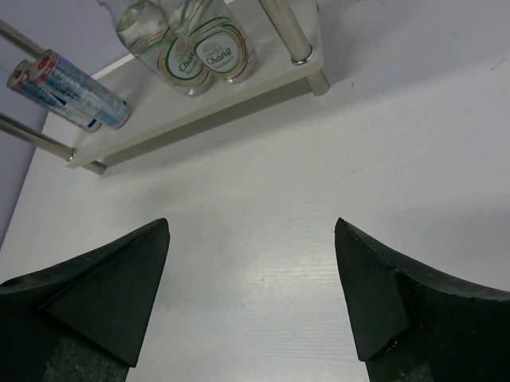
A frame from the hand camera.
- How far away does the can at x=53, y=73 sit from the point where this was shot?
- 16.7 inches
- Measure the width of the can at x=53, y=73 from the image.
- 1.9 inches
